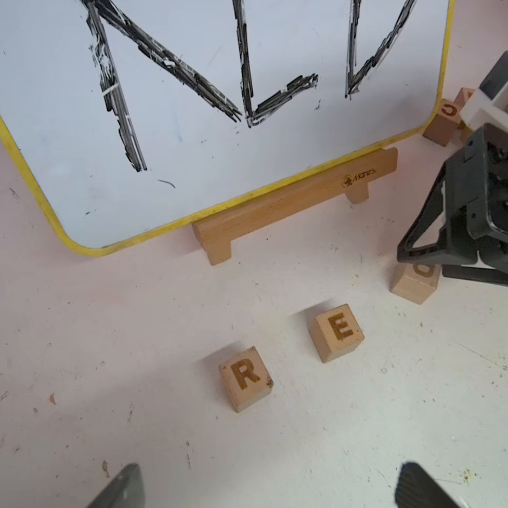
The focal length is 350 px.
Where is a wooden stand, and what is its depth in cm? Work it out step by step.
Position in the image: (288, 207)
Endpoints: (201, 245), (396, 167)
Apparent size = sqrt((396 - 201)**2 + (245 - 167)**2) = 210 px
Real size ~ 18.4 cm
Depth = focal length * real size / apparent size = 350 * 18.4 / 210 = 30.7 cm
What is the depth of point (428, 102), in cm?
32.5
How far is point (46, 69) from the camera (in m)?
0.189
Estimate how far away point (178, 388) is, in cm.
26.5
